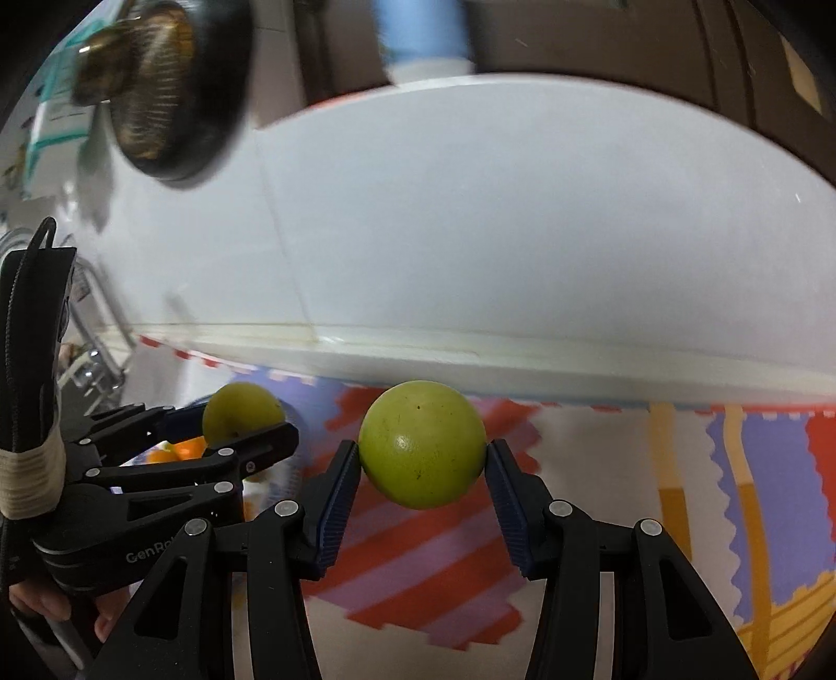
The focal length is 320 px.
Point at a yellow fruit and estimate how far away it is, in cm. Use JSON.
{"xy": [422, 435], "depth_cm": 10.3}
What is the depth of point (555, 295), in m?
0.21
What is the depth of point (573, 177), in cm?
15.5
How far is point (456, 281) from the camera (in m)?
0.23
